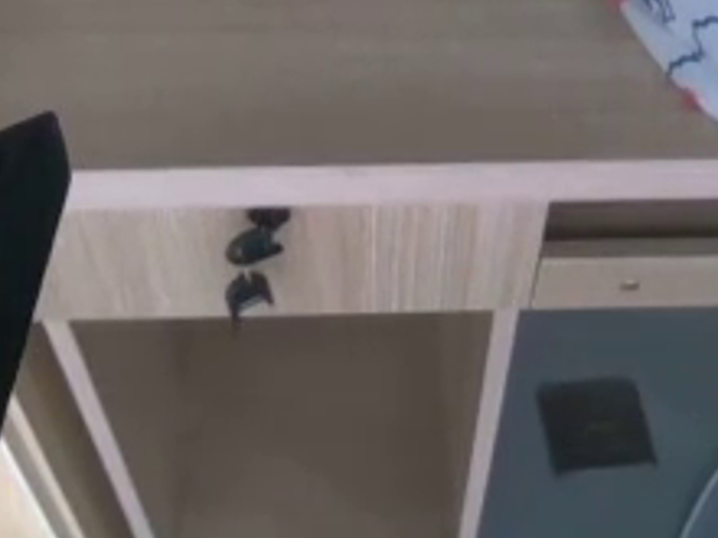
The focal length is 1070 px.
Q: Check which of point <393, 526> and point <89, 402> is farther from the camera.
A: point <393, 526>
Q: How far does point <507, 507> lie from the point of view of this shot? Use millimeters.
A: 1109
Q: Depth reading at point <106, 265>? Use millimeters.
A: 557
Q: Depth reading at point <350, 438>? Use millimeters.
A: 1043
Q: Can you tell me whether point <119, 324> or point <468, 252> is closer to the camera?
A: point <468, 252>
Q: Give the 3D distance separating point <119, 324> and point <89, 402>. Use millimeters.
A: 81
